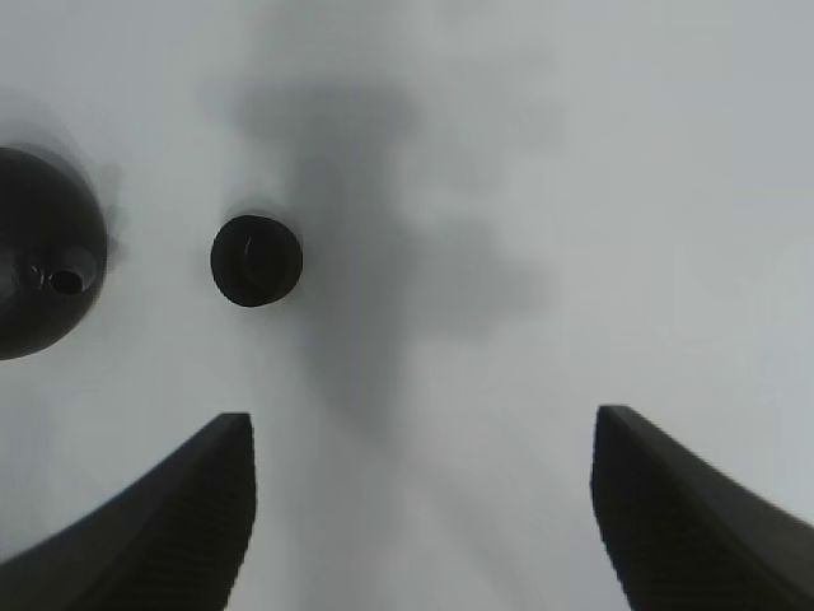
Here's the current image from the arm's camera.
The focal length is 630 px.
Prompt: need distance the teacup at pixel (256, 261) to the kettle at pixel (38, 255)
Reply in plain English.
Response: Approximately 95 mm.

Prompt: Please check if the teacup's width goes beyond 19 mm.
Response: yes

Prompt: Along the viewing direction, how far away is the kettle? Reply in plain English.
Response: About 291 mm.

